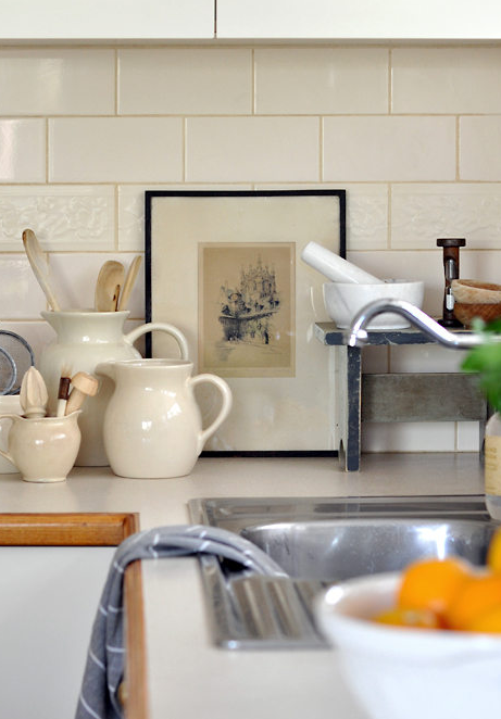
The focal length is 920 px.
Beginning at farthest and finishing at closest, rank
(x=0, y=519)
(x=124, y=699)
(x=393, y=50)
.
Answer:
(x=393, y=50) > (x=0, y=519) > (x=124, y=699)

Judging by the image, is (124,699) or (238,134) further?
(238,134)

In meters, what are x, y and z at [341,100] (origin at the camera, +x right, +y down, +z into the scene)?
(0.16, -0.46, 1.62)

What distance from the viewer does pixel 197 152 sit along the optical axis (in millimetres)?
1624

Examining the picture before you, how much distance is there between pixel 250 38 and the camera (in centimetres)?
136

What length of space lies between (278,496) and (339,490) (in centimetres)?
11

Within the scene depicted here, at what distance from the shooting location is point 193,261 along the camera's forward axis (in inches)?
63.8

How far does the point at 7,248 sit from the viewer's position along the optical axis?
1.64 metres

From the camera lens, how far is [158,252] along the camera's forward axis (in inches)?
63.6

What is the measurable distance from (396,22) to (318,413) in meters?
0.66

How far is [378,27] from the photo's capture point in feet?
4.42

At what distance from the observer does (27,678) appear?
121 centimetres

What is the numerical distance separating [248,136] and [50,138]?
35 cm

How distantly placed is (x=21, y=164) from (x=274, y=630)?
111 centimetres

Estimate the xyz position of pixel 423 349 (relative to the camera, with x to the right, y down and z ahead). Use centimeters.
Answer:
(31, -2, 168)

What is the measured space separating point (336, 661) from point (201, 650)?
0.36ft

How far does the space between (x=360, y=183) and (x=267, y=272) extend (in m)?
0.23

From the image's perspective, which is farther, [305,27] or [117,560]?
[305,27]

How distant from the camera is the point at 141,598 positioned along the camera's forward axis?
2.85 feet

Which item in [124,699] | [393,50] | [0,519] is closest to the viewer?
[124,699]

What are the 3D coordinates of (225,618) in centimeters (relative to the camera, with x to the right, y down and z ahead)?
(-2, 22, 80)

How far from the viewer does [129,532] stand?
1190 millimetres

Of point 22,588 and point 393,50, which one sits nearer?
point 22,588
